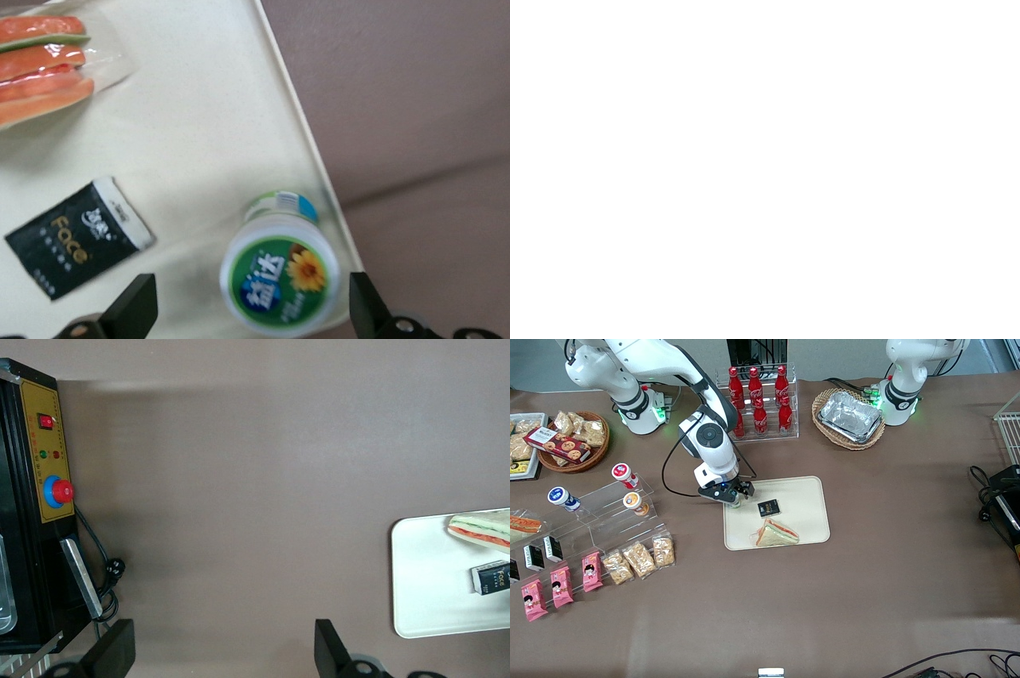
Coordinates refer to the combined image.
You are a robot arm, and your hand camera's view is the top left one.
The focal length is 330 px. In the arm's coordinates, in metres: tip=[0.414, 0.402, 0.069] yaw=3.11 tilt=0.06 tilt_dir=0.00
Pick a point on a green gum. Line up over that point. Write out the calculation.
Green gum: pixel (280, 276)
Going straight down, the gripper lands at: (256, 274)
Offset right in the picture ≈ 0.011 m
Offset up in the picture ≈ -0.002 m
Picture right, in the arm's axes = (cos(yaw), sin(yaw)) = (cos(3.11), sin(3.11)) = (-1.000, 0.032)
Picture up, in the arm's axes = (-sin(yaw), cos(yaw)) = (-0.032, -1.000)
Move = offset right × picture right + offset up × picture up = 0.011 × (-1.000, 0.032) + (-0.002) × (-0.032, -1.000) = (-0.011, 0.002) m
Target = tip + move = (0.414, 0.402) + (-0.011, 0.002) = (0.403, 0.404) m
Length of the move = √((-0.011)² + 0.002²) = 0.011 m
Already lined up (within 0.02 m)? 0.011 < 0.02, so yes
